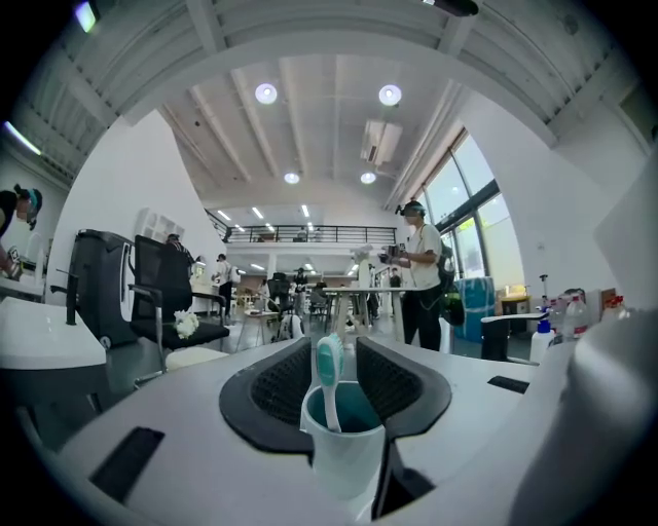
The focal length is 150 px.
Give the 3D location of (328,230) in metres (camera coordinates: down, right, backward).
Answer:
(-1.229, -0.131, -5.859)

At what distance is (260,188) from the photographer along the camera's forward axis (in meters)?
5.688

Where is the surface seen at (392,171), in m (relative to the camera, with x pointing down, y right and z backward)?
(-3.265, 2.140, -4.859)

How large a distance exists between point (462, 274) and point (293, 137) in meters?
6.301

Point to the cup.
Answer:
[344,453]

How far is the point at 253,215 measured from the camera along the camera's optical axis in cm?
610.6

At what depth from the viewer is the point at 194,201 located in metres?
2.823

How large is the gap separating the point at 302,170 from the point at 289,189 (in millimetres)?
942

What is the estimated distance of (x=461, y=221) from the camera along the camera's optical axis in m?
3.021

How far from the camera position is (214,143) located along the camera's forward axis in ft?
12.366

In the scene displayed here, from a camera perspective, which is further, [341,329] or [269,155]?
[269,155]

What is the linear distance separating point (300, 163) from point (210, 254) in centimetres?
426.4

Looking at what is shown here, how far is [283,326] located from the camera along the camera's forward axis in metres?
1.682

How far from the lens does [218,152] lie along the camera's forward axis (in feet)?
13.689

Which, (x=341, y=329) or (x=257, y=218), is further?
(x=257, y=218)

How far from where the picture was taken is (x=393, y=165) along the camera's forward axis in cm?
474.7

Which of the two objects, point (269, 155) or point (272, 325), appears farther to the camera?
point (269, 155)

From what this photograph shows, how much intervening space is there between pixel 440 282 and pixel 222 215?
7.825 metres
